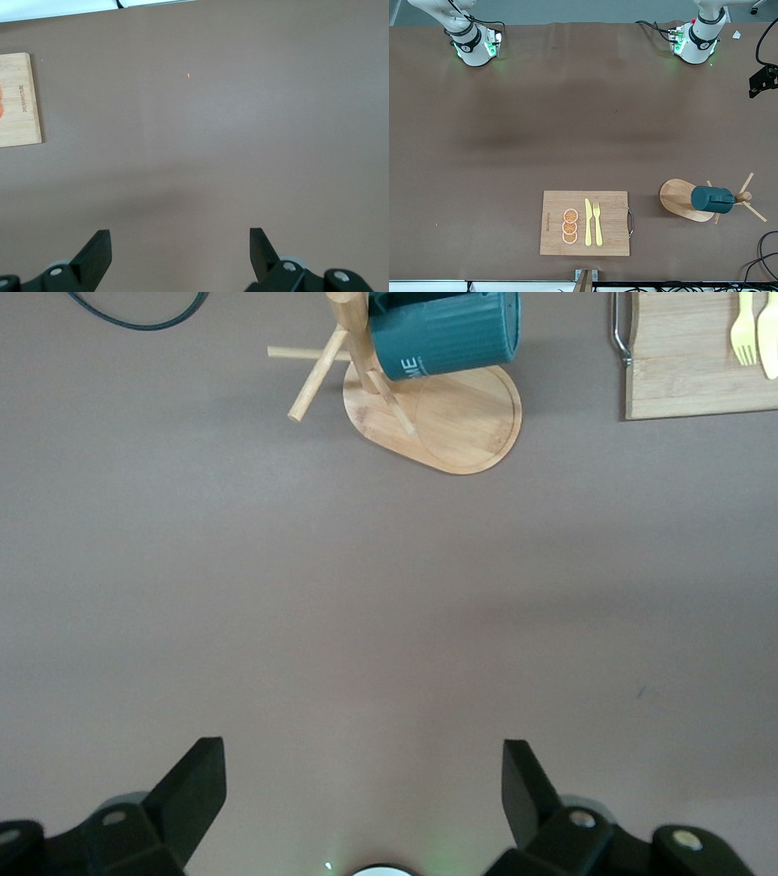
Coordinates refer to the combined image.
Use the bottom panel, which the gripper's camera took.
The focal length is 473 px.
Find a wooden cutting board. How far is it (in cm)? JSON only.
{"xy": [694, 365], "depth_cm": 54.5}
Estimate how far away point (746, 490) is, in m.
0.586
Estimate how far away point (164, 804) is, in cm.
11.4
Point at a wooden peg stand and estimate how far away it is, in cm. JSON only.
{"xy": [450, 428], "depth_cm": 56.9}
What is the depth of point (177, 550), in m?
0.614
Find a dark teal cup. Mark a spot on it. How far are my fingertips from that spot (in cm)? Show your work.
Where the fingertips would meet: at (362, 767), depth ≈ 16.4 cm
Dark teal cup: at (444, 334), depth ≈ 33.0 cm
Ahead = object depth - fingertip depth = 33.0 - 16.4 = 16.6 cm
Right of the fingertips ≈ 4.7 cm
Down from the fingertips ≈ -24.2 cm
Total distance = sqrt(ahead^2 + right^2 + down^2) = sqrt(16.6^2 + 4.7^2 + (-24.2)^2) = 29.7 cm
